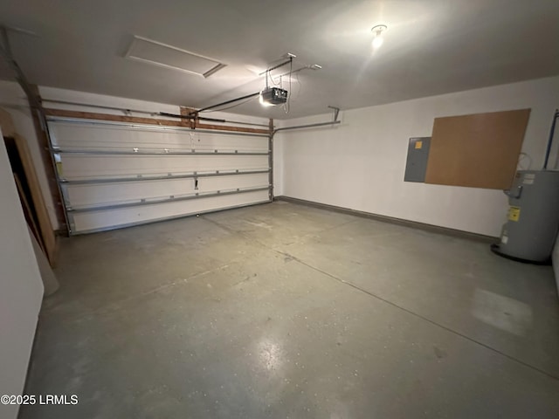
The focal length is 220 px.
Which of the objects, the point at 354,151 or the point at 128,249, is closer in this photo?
the point at 128,249

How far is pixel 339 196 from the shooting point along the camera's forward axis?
5.62m

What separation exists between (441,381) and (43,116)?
577cm

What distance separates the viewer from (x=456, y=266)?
281 centimetres

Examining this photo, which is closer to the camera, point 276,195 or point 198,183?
point 198,183

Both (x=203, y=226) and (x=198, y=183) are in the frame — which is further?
(x=198, y=183)

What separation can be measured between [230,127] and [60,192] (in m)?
3.58

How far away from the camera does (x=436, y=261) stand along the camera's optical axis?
2.95 meters

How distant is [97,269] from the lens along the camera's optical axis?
108 inches

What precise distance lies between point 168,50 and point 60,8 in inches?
31.3

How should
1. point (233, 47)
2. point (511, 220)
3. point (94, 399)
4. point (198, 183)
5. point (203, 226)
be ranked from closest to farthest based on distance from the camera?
1. point (94, 399)
2. point (233, 47)
3. point (511, 220)
4. point (203, 226)
5. point (198, 183)

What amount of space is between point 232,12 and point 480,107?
12.9 ft

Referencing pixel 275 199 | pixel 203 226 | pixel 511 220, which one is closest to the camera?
pixel 511 220

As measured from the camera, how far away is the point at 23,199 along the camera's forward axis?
8.39ft

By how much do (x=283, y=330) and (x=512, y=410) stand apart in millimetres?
1373

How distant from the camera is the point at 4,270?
52.6 inches

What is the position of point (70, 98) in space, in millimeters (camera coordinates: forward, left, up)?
(3660, 3466, 1845)

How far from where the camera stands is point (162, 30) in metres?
1.87

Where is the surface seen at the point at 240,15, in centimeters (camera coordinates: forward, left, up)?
(165, 29, 145)

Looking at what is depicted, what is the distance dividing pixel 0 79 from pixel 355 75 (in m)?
5.01

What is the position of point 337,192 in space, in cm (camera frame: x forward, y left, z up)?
(564, -148, 43)

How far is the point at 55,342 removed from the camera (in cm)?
165

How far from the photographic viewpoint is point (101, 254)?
3.18m
